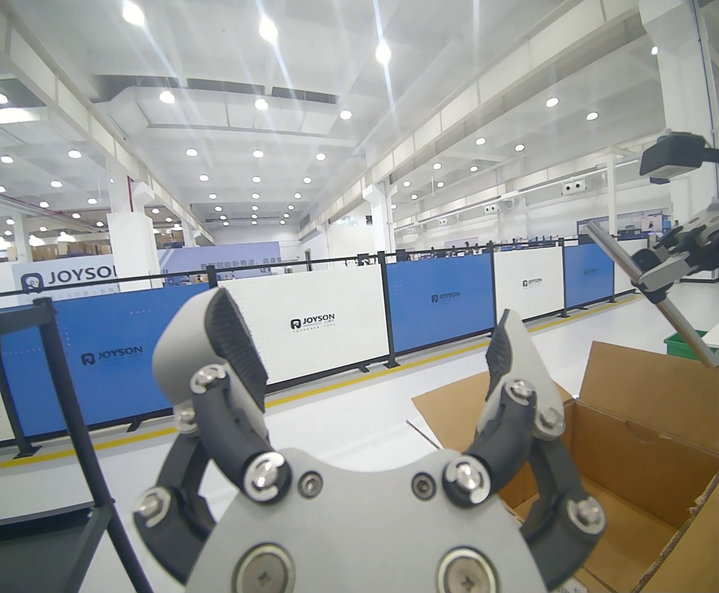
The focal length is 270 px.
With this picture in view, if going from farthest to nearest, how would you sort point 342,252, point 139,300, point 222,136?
point 342,252 > point 222,136 > point 139,300

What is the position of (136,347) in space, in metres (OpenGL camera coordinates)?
(-1.702, -0.374, -1.901)

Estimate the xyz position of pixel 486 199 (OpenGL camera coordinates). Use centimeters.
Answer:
(364.3, 298.4, -812.9)

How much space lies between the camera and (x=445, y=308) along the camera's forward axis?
2.929 metres

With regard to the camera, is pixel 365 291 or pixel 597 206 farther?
pixel 597 206

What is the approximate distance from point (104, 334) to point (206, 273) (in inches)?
32.35

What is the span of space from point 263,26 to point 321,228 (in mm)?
4700

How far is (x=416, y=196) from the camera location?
8.553 m

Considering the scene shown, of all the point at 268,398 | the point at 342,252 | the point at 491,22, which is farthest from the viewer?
the point at 342,252

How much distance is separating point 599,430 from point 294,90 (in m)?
6.773

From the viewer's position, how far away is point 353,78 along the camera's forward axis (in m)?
5.176

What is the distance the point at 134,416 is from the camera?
1927 mm

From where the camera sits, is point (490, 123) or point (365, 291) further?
point (490, 123)

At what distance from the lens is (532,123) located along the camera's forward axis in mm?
6530

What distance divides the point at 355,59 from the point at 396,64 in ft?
2.848

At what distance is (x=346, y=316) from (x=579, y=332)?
2708 millimetres

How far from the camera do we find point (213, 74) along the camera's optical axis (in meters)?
4.560

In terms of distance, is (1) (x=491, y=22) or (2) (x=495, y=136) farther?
(2) (x=495, y=136)

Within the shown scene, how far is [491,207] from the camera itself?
817.9 cm

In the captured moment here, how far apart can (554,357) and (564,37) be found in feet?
19.227

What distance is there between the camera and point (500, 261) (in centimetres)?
314.1

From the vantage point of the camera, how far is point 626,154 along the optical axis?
5.576 meters

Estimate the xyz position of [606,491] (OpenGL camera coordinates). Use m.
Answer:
(0.432, -0.353, -0.439)
